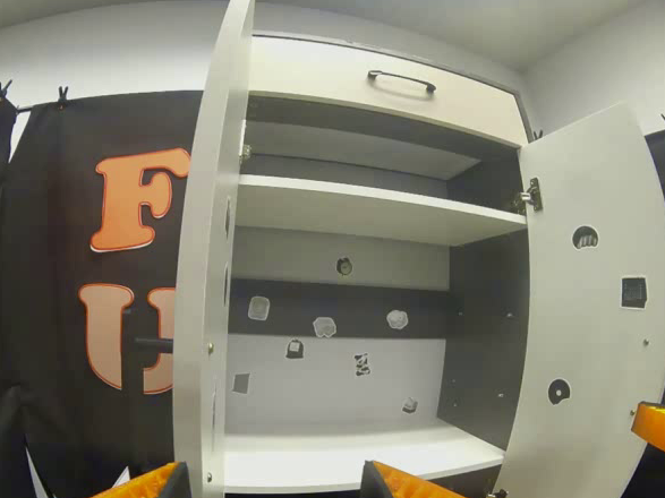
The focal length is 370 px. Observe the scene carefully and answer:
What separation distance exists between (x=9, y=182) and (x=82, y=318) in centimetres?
12.2

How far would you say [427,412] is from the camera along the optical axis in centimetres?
16.1

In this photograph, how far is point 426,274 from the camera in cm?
17.6

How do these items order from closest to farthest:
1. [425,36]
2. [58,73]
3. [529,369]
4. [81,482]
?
[529,369] → [81,482] → [58,73] → [425,36]

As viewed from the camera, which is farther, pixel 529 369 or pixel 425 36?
pixel 425 36

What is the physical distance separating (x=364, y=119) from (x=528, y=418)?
127mm

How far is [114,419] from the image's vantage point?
162 millimetres

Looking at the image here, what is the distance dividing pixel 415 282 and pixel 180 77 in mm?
232

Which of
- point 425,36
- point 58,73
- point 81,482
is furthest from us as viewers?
point 425,36

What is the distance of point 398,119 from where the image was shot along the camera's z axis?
116 mm

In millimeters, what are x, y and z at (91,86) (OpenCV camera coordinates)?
(-175, -151, 207)

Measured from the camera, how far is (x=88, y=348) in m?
0.167

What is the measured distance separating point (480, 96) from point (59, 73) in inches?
11.91

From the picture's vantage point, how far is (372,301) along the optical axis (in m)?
0.166

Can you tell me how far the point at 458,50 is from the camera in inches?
13.12

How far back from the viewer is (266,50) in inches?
4.14

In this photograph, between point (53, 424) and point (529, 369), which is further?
point (53, 424)

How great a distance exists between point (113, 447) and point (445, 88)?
10.63 inches

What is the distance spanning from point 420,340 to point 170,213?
162 mm

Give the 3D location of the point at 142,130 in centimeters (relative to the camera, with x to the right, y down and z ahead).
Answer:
(-12.3, -9.5, 20.9)

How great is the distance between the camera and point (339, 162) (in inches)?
6.50

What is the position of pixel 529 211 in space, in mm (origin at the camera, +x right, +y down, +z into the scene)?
(71, -17, 117)
